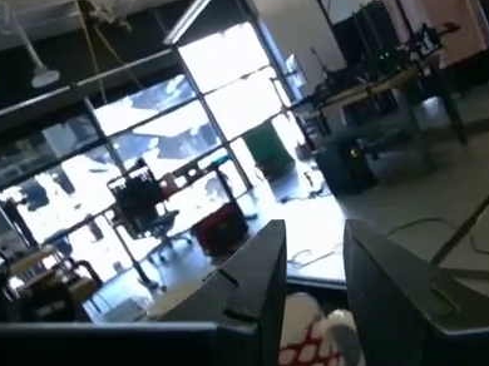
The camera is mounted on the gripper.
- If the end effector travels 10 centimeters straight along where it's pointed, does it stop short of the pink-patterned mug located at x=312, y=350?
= yes
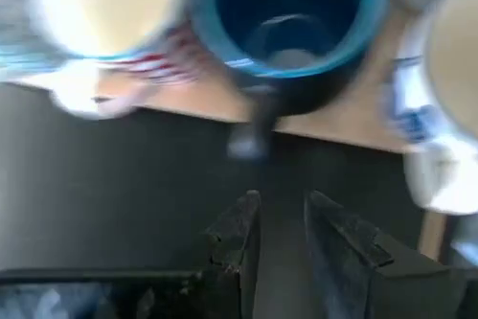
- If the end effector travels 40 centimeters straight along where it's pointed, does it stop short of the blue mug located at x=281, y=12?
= no
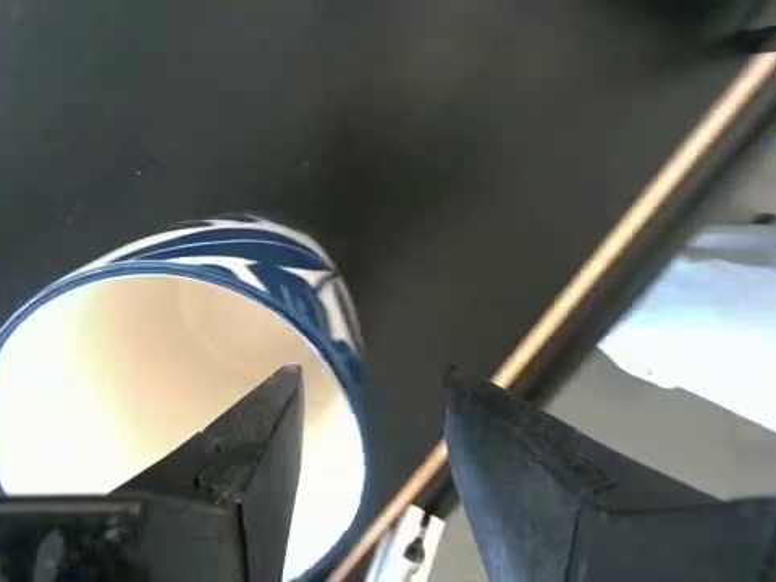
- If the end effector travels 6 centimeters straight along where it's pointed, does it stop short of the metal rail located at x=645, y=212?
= yes
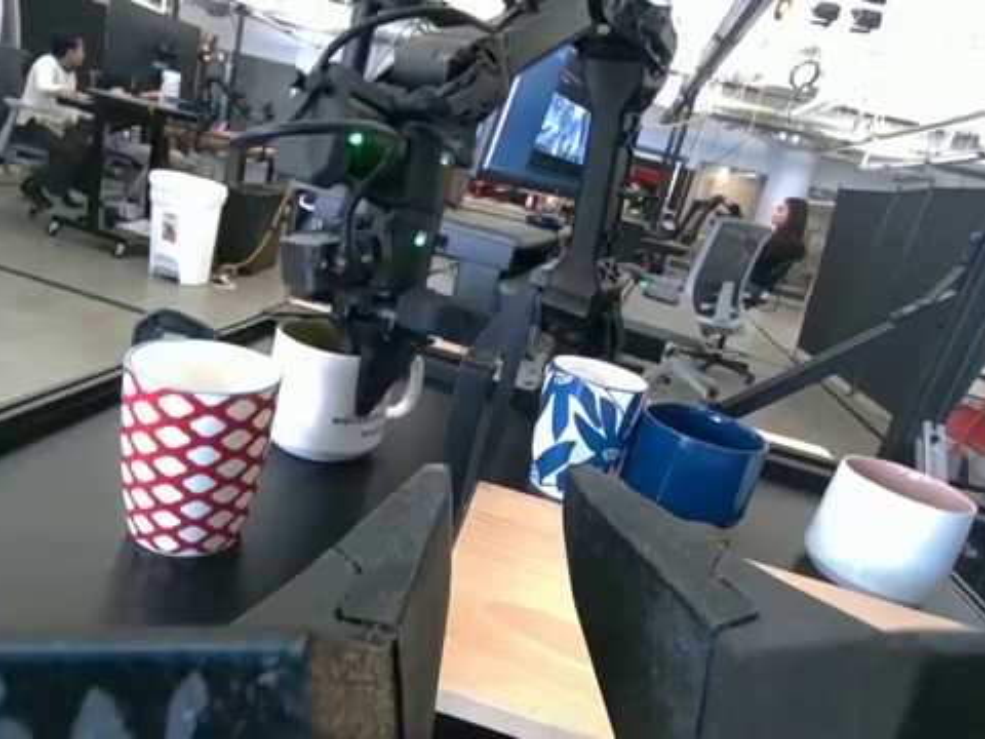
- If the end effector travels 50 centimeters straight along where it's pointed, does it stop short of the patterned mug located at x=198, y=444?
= no
